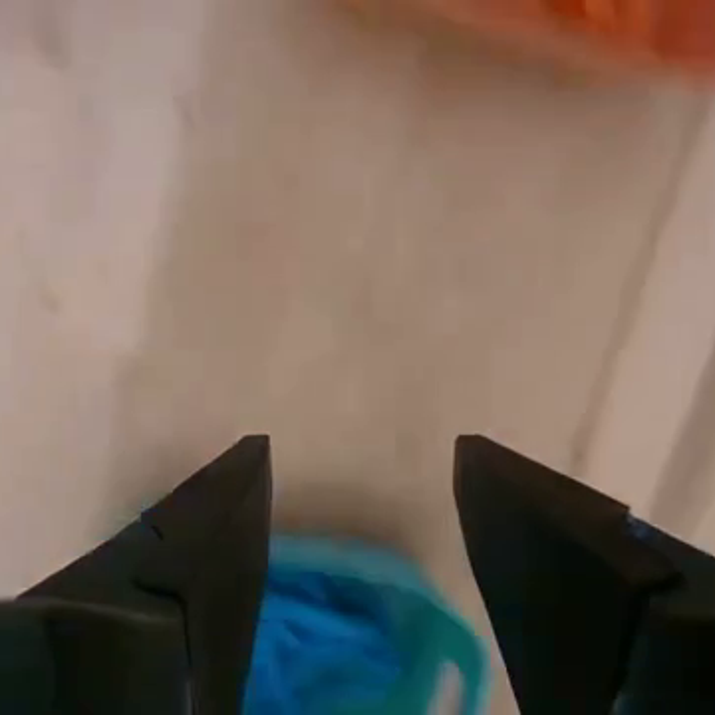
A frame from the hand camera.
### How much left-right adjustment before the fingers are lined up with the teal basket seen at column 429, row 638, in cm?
Roughly 3.8 centimetres to the right.

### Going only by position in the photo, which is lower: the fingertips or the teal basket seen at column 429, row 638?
The teal basket seen at column 429, row 638 is lower in the photo.

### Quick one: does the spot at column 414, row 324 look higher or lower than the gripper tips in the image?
The spot at column 414, row 324 is higher in the image.

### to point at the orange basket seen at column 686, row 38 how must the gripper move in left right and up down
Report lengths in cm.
12.3 centimetres to the right and 8.6 centimetres up should do it.

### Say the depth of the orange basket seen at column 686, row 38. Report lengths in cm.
Estimated at 22.4 centimetres.

